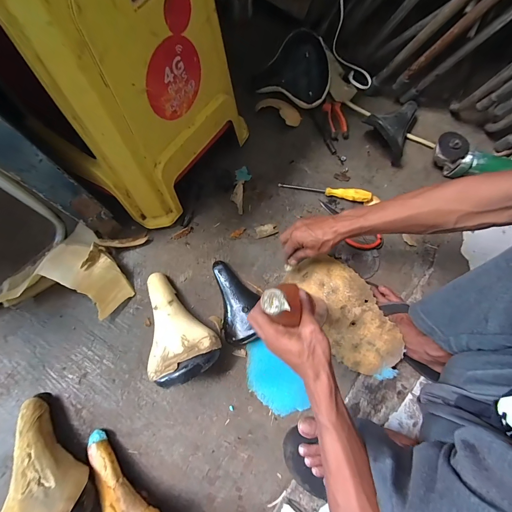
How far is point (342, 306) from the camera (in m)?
0.568
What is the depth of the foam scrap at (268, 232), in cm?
64.9
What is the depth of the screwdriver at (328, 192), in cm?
66.8
